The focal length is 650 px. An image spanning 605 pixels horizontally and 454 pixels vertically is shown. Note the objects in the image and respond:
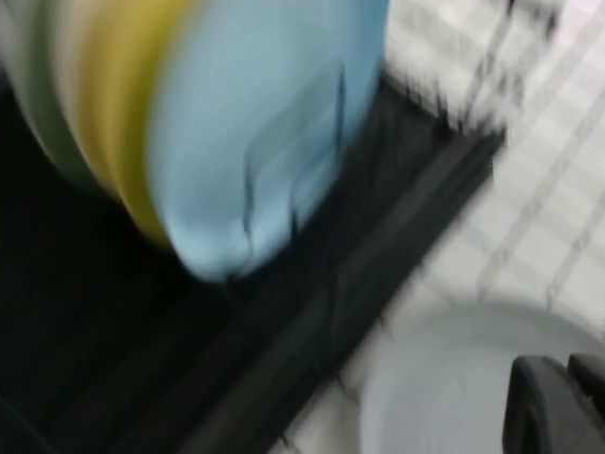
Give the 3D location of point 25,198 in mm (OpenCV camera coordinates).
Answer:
(-185, -19, 442)

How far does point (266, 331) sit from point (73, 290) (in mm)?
122

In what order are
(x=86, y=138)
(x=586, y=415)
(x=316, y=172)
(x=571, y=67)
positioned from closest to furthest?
1. (x=586, y=415)
2. (x=86, y=138)
3. (x=316, y=172)
4. (x=571, y=67)

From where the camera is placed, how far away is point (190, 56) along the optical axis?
0.29 meters

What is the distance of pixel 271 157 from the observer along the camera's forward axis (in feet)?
1.25

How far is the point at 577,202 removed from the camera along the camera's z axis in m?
0.50

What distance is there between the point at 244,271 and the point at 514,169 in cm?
23.9

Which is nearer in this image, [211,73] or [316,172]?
[211,73]

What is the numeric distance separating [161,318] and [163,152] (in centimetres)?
13.5

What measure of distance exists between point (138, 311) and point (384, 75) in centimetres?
28.2

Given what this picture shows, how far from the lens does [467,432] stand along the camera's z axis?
0.39 meters

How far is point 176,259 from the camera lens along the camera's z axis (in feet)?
1.40

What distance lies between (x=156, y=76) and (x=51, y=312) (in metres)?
0.19

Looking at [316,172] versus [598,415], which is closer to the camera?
[598,415]

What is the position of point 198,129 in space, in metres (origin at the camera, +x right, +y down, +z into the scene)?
(-0.050, -0.047, 0.315)

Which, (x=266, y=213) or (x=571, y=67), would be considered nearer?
(x=266, y=213)

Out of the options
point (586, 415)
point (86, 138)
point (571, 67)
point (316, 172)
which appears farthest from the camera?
point (571, 67)

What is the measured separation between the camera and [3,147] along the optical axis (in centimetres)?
46.2

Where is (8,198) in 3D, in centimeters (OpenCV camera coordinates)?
(-19.6, -1.9, 44.1)

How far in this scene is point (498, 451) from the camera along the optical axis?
15.31 inches

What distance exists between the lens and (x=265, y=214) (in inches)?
15.98

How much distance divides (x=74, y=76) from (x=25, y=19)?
0.102 feet

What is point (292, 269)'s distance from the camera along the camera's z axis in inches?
16.93
